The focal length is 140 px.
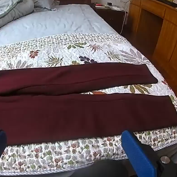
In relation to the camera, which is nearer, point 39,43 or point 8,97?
point 8,97

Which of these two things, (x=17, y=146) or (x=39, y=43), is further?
(x=39, y=43)

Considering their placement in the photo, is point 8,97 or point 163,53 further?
point 163,53

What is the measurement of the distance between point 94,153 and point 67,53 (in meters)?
0.468

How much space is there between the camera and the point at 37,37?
0.810 meters

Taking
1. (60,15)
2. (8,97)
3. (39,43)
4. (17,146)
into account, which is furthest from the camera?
(60,15)

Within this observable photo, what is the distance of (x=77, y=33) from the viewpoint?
828mm

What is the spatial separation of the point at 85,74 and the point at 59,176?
1.115ft

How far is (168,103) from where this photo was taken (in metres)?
0.442

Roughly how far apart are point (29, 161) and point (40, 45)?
0.614m

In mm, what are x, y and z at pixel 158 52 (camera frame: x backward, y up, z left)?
(-1570, 448, -904)

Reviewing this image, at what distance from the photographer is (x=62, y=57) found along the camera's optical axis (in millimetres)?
611

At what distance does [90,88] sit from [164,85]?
32.2 cm

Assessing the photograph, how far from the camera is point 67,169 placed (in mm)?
291

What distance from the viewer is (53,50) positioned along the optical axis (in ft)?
2.154

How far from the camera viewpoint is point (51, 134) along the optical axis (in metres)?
0.329

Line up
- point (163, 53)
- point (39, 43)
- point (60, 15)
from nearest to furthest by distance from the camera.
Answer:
point (39, 43)
point (60, 15)
point (163, 53)

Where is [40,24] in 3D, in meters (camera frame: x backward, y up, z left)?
(-0.974, 0.504, 0.357)

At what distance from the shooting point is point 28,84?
0.421 meters

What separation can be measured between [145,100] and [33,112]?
1.138 feet

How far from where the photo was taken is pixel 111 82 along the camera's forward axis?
0.484m

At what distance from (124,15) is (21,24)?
1.409m

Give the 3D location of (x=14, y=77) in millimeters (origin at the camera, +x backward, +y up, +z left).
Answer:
(-445, 41, 258)
